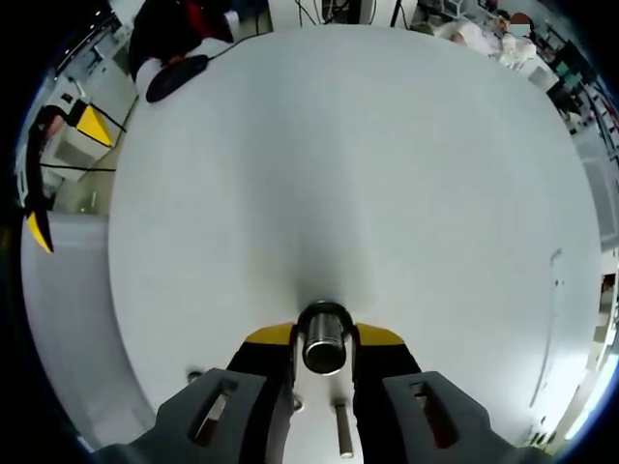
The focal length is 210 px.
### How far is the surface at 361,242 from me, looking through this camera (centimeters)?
It's about 15.0 centimetres away.

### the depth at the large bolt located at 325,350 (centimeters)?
About 7.7 centimetres.

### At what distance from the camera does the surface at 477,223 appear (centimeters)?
Maybe 14.9 centimetres.

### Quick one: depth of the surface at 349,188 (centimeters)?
I'd say 15.6 centimetres.

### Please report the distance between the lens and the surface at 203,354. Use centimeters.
13.9 centimetres, roughly.

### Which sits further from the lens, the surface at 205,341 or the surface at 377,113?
The surface at 377,113 is the more distant one.

